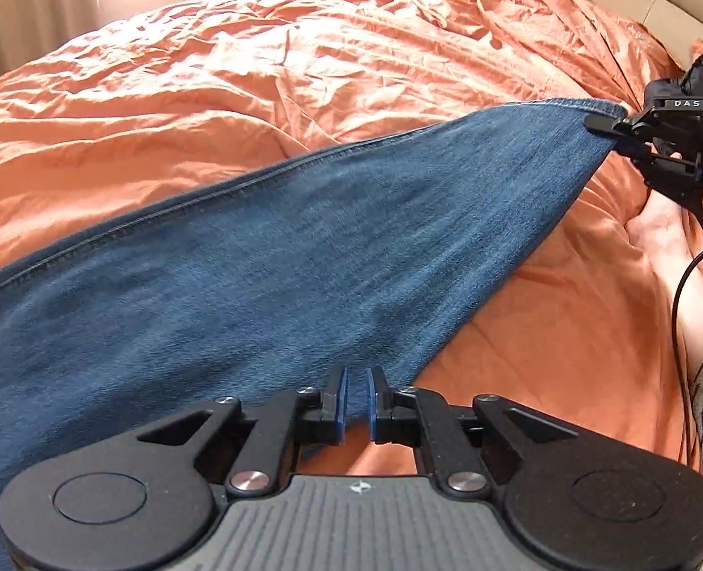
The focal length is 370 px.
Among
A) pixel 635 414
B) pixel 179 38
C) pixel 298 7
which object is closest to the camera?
pixel 635 414

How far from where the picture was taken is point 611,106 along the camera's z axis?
0.223 meters

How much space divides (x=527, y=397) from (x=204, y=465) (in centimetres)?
19.5

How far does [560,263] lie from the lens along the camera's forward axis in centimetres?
27.9

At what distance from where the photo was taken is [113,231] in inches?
9.60

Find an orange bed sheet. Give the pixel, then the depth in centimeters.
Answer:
(210, 85), 36.9 centimeters

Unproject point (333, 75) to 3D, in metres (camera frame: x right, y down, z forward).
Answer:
(-0.026, -0.280, 0.438)

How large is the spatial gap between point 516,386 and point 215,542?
205mm

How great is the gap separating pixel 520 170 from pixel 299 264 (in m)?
0.178

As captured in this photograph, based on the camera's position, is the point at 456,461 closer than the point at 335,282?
Yes

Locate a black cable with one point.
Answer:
(674,315)

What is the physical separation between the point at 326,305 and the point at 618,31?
2.814 ft

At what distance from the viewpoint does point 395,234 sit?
0.272m

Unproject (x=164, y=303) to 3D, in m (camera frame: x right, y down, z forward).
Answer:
(-0.125, 0.012, 0.225)

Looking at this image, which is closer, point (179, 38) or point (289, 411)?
point (289, 411)

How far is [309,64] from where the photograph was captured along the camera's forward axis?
45.8 centimetres

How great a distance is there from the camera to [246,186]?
0.946ft

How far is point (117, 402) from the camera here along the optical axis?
181 mm

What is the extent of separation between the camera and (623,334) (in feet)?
0.774
